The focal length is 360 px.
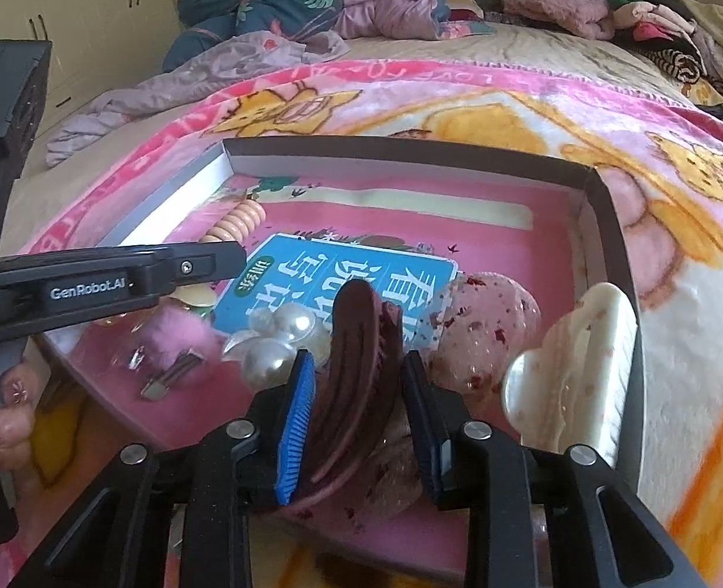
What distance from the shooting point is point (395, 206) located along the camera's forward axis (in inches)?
9.28

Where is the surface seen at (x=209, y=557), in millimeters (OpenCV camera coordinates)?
(-23, 42, 41)

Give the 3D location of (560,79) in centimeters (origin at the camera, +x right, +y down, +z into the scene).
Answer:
(33.1, -34.7, 44.5)

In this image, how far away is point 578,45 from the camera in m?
0.793

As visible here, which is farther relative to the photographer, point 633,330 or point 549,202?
point 549,202

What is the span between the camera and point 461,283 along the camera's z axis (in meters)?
0.128

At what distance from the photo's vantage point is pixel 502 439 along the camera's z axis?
0.236 ft

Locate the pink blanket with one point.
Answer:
(709, 264)

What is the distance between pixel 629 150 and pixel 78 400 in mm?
506

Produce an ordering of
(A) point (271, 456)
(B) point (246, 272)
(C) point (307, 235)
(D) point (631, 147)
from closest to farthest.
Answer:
(A) point (271, 456)
(B) point (246, 272)
(C) point (307, 235)
(D) point (631, 147)

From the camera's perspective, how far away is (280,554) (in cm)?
10.6

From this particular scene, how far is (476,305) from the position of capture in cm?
12.1

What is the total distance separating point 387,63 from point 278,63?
1.088 ft

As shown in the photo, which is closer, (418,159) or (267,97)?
(418,159)

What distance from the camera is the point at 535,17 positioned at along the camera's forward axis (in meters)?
1.014

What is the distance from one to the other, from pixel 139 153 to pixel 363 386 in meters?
0.506

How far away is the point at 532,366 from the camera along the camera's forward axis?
0.112 metres

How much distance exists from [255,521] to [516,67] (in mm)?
688

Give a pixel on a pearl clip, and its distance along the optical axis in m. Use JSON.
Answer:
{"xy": [272, 339], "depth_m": 0.131}
